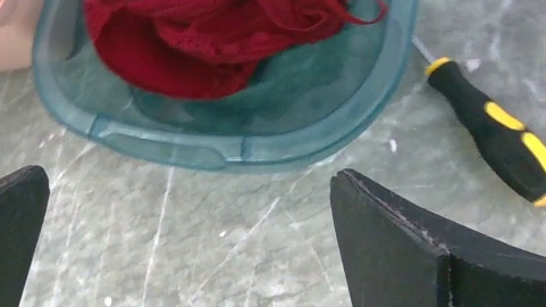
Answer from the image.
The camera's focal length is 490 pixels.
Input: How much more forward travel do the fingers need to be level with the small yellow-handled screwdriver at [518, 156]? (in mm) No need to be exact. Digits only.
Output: 78
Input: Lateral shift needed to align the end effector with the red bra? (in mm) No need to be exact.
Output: 7 to the right
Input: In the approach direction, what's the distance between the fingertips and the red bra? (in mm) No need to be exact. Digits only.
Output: 184
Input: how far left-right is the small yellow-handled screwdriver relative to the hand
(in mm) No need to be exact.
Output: 178 to the right
